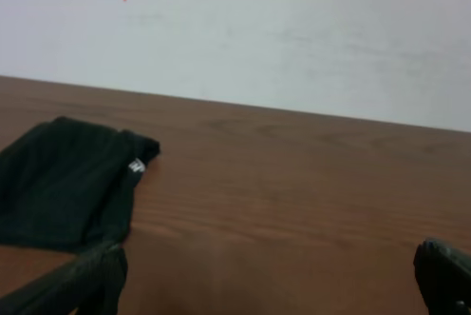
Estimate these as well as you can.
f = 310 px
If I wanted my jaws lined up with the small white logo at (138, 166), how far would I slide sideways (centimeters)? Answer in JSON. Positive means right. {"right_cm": -16.5}
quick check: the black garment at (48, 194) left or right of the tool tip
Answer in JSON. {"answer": "left"}
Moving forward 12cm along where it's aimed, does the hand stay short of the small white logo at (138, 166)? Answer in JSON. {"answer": true}
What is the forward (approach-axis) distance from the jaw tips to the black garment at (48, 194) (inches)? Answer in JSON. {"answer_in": 7.0}
